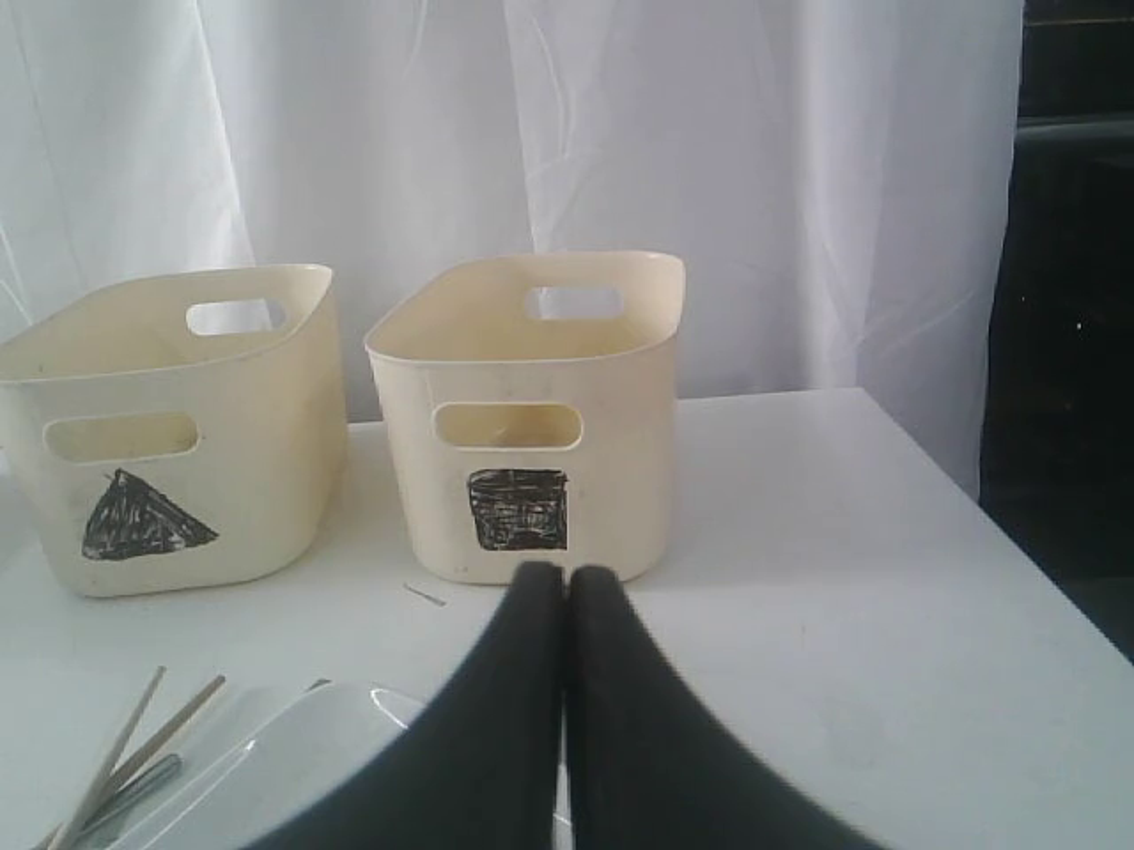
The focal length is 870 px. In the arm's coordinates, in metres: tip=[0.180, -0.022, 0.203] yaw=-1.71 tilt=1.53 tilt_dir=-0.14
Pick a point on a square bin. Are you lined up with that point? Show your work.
Square bin: pixel (534, 399)
Going straight down, the gripper lands: below the image
Error right in the image ≈ -0.024 m
Error up in the image ≈ 0.323 m
Image right, in the arm's axes = (cos(yaw), sin(yaw)) = (cos(-1.71), sin(-1.71)) = (-0.139, -0.990)
Image up, in the arm's axes = (-sin(yaw), cos(yaw)) = (0.990, -0.139)
Move = error right * image right + error up * image up = -0.024 * (-0.139, -0.990) + 0.323 * (0.990, -0.139) = (0.323, -0.021) m
Target = tip + move = (0.180, -0.022) + (0.323, -0.021) = (0.503, -0.043) m
Distance to move = sqrt(0.323^2 + (-0.021)^2) = 0.324 m
Lined up (within 0.02 m)? 0.324 >= 0.02, so no
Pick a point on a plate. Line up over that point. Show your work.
Plate: pixel (303, 764)
Going straight down, the gripper lands: below the image
Error right in the image ≈ -0.144 m
Error up in the image ≈ 0.210 m
Image right, in the arm's axes = (cos(yaw), sin(yaw)) = (cos(-1.71), sin(-1.71)) = (-0.139, -0.990)
Image up, in the arm's axes = (-sin(yaw), cos(yaw)) = (0.990, -0.139)
Move = error right * image right + error up * image up = -0.144 * (-0.139, -0.990) + 0.210 * (0.990, -0.139) = (0.228, 0.113) m
Target = tip + move = (0.180, -0.022) + (0.228, 0.113) = (0.408, 0.091) m
Distance to move = sqrt(0.228^2 + 0.113^2) = 0.254 m
Lined up to begin with (within 0.02 m)? 0.254 >= 0.02, so no
